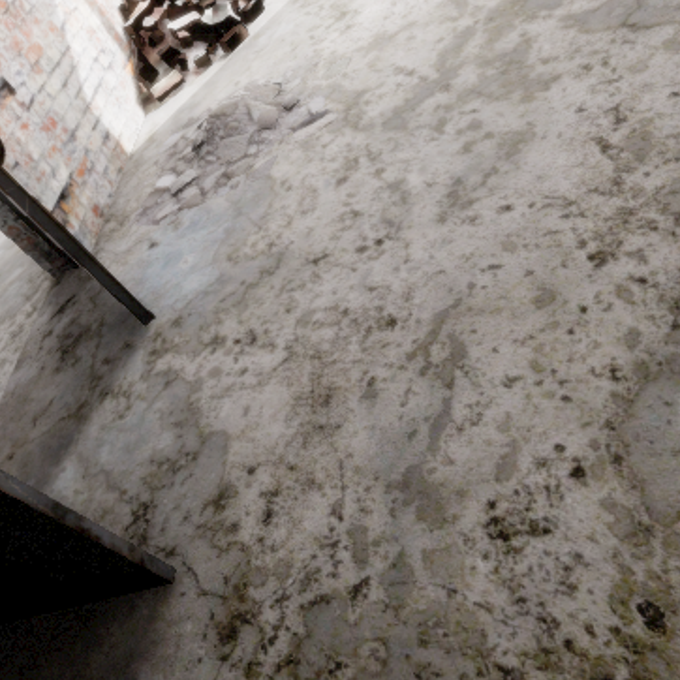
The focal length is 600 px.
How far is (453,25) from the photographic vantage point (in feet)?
11.5

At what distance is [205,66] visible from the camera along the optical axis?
5280mm

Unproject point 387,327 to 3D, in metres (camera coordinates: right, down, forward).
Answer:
(0.17, -0.03, 2.16)

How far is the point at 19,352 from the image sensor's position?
11.7ft

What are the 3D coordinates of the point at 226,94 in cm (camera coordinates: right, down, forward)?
(-81, -170, 463)

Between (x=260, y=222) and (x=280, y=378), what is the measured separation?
115cm

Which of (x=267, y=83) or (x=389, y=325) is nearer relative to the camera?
(x=389, y=325)

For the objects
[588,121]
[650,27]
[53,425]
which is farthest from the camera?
[53,425]

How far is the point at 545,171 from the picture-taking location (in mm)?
2314

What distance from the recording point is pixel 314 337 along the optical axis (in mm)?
2328

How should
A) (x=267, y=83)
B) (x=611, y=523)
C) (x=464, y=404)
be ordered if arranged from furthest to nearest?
(x=267, y=83)
(x=464, y=404)
(x=611, y=523)

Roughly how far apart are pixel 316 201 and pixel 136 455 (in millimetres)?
1450

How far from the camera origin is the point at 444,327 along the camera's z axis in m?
2.03

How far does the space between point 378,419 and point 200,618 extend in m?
0.82

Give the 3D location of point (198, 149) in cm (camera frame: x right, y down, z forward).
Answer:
(-89, -115, 400)

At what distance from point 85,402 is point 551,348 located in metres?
2.12

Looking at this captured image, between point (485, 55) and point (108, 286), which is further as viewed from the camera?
point (485, 55)

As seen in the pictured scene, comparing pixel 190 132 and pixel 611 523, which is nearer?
pixel 611 523

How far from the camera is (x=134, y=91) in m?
5.28

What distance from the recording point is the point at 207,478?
2095 mm

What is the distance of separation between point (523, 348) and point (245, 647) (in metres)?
1.18

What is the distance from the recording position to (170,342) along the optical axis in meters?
2.81

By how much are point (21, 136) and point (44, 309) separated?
102 centimetres
